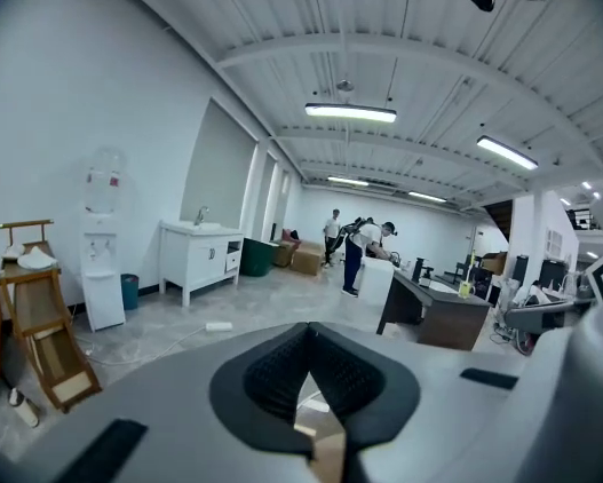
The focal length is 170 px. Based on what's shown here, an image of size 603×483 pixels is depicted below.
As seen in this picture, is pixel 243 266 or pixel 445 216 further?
pixel 445 216

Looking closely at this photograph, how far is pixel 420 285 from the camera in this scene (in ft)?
3.333

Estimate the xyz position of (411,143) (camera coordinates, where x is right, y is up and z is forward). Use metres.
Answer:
(1.898, 1.695, 2.437)

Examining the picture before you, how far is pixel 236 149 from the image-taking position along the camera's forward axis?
251.0 centimetres

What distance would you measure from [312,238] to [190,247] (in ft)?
12.082

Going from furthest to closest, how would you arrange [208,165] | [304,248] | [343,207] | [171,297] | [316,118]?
[343,207], [304,248], [316,118], [208,165], [171,297]

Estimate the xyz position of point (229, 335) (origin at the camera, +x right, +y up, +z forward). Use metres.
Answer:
(-0.587, -0.771, 1.251)

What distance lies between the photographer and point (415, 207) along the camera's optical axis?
13.623 feet

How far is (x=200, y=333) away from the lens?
117.0cm

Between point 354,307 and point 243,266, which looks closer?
point 354,307

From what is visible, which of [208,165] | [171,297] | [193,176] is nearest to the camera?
[171,297]

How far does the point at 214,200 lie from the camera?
2.322 m

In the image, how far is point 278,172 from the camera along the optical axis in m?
4.068

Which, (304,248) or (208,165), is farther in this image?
(304,248)

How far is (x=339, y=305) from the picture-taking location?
2281 millimetres

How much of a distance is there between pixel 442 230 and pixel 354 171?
2.928 metres

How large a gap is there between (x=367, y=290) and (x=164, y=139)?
10.717 feet

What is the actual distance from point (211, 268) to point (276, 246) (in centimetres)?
144.9

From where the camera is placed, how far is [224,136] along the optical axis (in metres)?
2.179

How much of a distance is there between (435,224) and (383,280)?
300.4cm

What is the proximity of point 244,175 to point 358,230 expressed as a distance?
2207mm

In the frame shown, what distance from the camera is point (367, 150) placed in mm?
3221

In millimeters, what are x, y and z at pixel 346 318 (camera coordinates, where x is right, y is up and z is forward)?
(526, -919, 1912)
